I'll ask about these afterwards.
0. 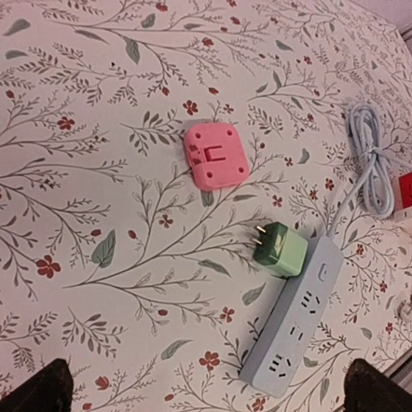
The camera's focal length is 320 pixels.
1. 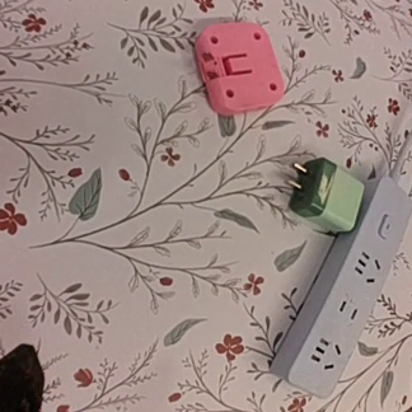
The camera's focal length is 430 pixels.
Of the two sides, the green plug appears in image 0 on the right.
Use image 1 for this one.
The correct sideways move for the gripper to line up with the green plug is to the right.
